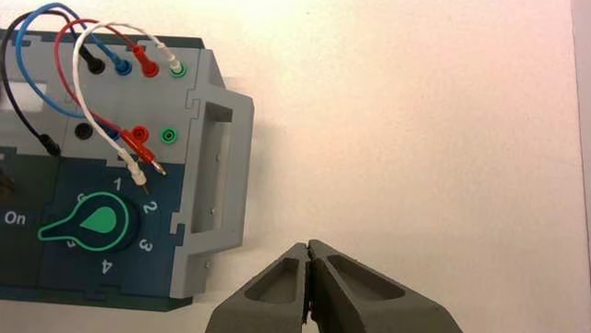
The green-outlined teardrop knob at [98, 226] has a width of four centimetres.
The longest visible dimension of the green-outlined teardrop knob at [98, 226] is five centimetres.
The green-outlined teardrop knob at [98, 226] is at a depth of twenty-seven centimetres.
